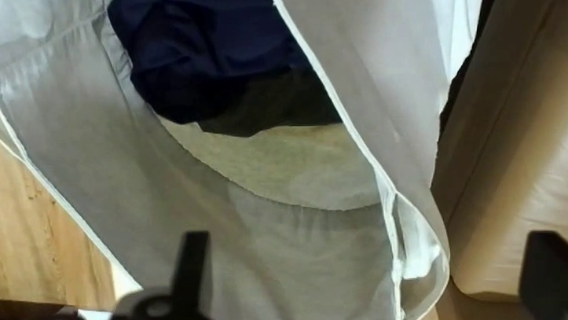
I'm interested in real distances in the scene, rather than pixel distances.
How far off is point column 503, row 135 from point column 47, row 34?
73.6 cm.

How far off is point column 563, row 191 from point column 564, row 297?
81.3 cm.

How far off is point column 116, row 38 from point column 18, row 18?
16.2 cm.

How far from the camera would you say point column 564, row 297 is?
14.0 cm.

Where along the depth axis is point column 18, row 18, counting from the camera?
39.9 cm.

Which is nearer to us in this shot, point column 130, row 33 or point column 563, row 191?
Point column 130, row 33.

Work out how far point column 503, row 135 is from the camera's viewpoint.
94.4 cm.

